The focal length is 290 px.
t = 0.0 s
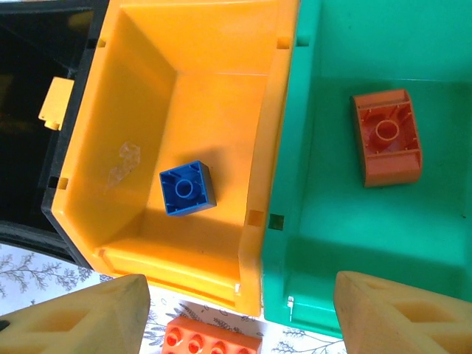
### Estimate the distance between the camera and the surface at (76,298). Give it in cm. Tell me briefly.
Maybe 7.4 centimeters.

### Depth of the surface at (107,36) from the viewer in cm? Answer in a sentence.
The depth is 17.5 centimeters.

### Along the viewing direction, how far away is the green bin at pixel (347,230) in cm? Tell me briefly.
Looks like 19.0 centimeters.

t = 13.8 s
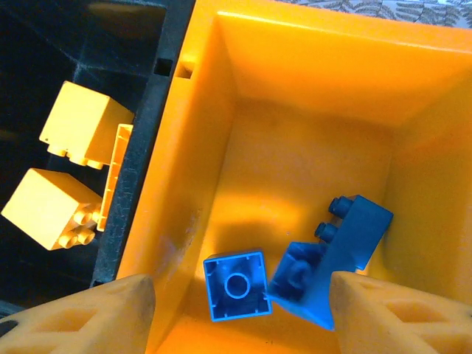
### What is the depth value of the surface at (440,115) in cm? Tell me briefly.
Somewhere near 12.1 centimeters.

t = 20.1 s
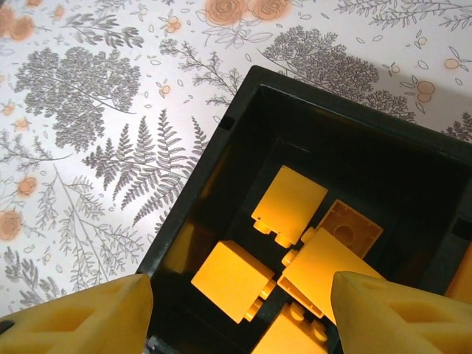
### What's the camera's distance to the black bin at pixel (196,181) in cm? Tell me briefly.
About 14.4 centimeters from the camera.

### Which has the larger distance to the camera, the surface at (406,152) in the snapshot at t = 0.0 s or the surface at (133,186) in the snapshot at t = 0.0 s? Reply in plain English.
The surface at (133,186) in the snapshot at t = 0.0 s, by depth.

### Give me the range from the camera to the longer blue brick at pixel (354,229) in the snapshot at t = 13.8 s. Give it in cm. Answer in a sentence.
The camera is 13.9 centimeters from the longer blue brick at pixel (354,229) in the snapshot at t = 13.8 s.

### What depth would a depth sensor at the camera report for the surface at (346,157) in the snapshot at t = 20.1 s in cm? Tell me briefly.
About 18.0 centimeters from the camera.

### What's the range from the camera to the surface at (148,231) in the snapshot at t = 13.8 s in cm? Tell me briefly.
Around 10.5 centimeters.

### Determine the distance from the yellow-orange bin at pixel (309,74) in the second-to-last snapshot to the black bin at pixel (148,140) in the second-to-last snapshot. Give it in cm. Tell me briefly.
Somewhere around 8.1 centimeters.

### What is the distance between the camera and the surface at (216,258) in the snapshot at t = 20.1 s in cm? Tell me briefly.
About 17.8 centimeters from the camera.

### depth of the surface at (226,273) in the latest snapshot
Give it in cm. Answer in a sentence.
I'd say 17.4 centimeters.

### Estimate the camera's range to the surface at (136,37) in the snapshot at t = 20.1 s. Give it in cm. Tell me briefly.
About 27.7 centimeters from the camera.

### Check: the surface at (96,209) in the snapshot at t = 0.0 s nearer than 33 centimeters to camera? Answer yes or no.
yes

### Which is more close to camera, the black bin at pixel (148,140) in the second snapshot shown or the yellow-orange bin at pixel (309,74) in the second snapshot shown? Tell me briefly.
Closer: the black bin

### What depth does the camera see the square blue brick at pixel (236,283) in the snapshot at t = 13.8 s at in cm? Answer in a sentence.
That's 15.2 centimeters.

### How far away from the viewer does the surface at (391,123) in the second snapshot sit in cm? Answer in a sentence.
The depth is 16.3 centimeters.

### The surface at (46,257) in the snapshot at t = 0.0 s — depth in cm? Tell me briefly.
Around 25.5 centimeters.

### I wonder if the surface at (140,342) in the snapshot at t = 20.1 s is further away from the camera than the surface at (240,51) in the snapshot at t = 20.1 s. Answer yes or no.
no

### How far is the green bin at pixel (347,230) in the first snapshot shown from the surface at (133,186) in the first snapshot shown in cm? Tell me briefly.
Roughly 15.3 centimeters in a straight line.

